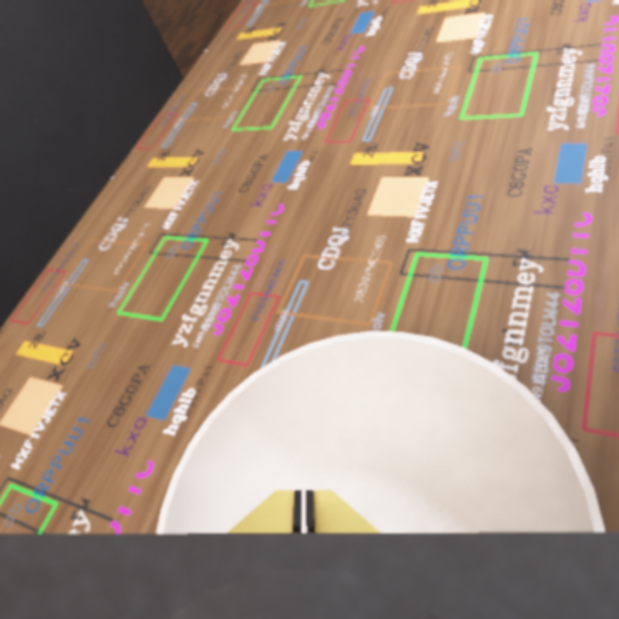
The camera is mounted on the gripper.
[request] Compute the left/right, up/down and forward/back components of the move to the spot at column 233, row 505, in the hand frame. (Unit: cm) Answer in JSON. Count right and up and forward as positive.
[reply] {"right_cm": -3.2, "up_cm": -3.5, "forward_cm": 7.7}
[request] You're looking through the wrist camera. How would you move to aim straight at the spot at column 329, row 364? (Unit: cm) Answer in JSON. Count right and up as positive.
[reply] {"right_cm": 1.2, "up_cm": 2.7}
[request] Lateral offset, tool tip to the bowl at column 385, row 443? (Unit: cm) Answer in JSON. Positive means right.
[reply] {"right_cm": 3.8}
[request] How far ahead of the fingertips, in the direction they point, is the spot at column 329, row 364? (Unit: cm) Answer in JSON.
[reply] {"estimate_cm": 9.1}
[request] If we only count the gripper's forward direction, how far is the bowl from the fingertips? (Unit: cm) Answer in JSON.
[reply] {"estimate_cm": 8.4}
